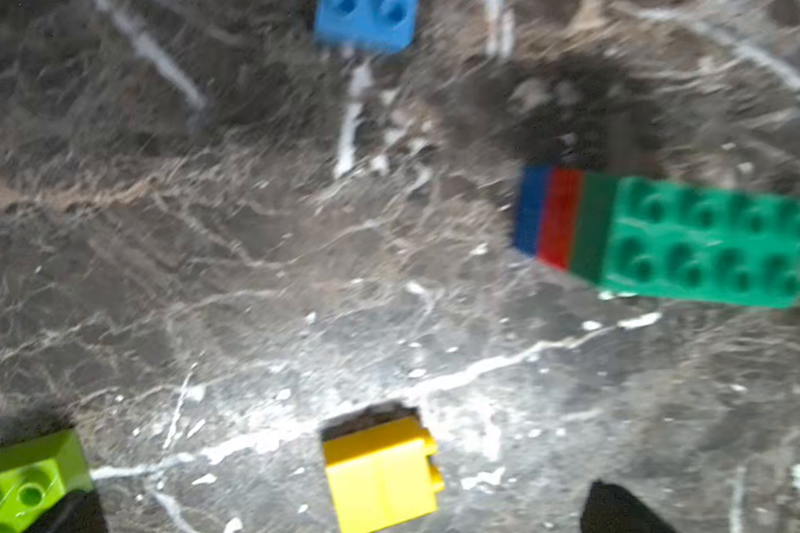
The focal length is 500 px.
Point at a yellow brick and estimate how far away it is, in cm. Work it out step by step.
Position in the image: (385, 481)
Edge pixels: (331, 492), (429, 462)
Size in pixels = √((429 − 331)² + (492 − 462)²) = 102 px
Actual size ≈ 3.9 cm
Depth = focal length × actual size / size in pixels = 500 × 3.9 / 102 = 19.1 cm
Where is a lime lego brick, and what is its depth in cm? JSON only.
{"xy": [27, 474], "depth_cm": 17.0}
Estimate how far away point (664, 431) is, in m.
0.222
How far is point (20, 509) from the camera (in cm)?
17.0
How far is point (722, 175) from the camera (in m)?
0.207
